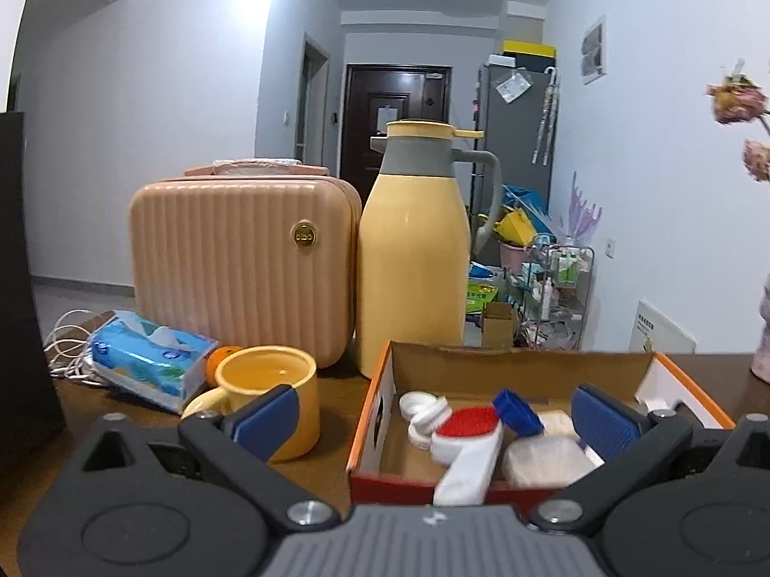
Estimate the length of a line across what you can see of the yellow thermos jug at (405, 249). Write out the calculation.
Real size ≈ 13.4 cm
Edges: (358, 243), (469, 259)
Size in pixels = sqrt((469 - 358)^2 + (259 - 243)^2) = 112 px
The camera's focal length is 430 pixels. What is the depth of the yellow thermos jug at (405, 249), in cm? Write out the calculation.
Depth = focal length * real size / size in pixels = 430 * 13.4 / 112 = 51.4 cm
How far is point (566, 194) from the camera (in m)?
2.574
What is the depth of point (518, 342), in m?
2.372
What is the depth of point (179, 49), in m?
2.239
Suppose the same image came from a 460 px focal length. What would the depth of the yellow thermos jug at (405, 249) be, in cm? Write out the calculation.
Depth = focal length * real size / size in pixels = 460 * 13.4 / 112 = 55.0 cm
